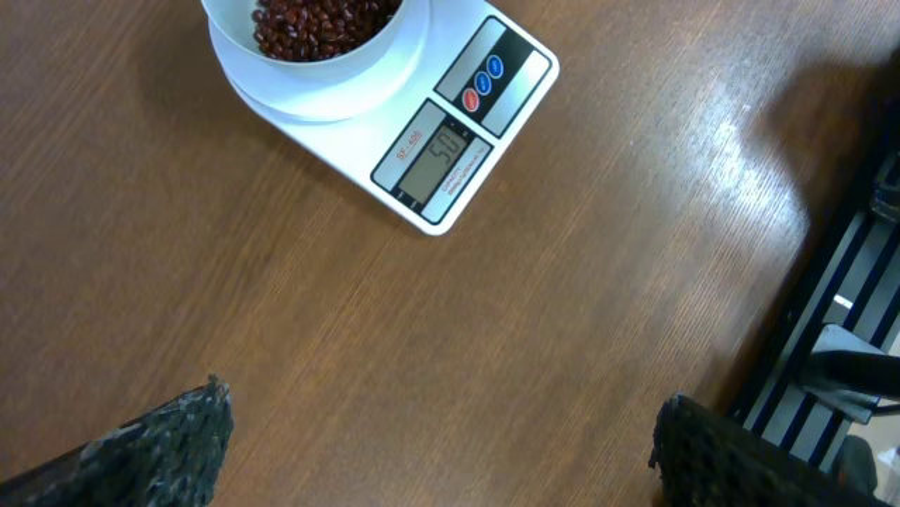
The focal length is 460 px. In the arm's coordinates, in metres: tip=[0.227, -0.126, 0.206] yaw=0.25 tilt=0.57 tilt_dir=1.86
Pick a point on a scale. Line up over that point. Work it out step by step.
Scale: at (450, 148)
Spot straight below the gripper: (455, 342)
Error right in the picture ≈ -0.005 m
Error up in the picture ≈ 0.128 m
Picture right, in the arm's axes = (cos(yaw), sin(yaw)) = (cos(0.25), sin(0.25)) = (0.969, 0.247)
Picture up, in the arm's axes = (-sin(yaw), cos(yaw)) = (-0.247, 0.969)
Move = error right × picture right + error up × picture up = -0.005 × (0.969, 0.247) + 0.128 × (-0.247, 0.969) = (-0.036, 0.123) m
Target = tip + move = (0.227, -0.126) + (-0.036, 0.123) = (0.191, -0.003) m
Length of the move = √((-0.036)² + 0.123²) = 0.128 m
Lined up before the move (within 0.02 m)? 0.128 ≥ 0.02, so no
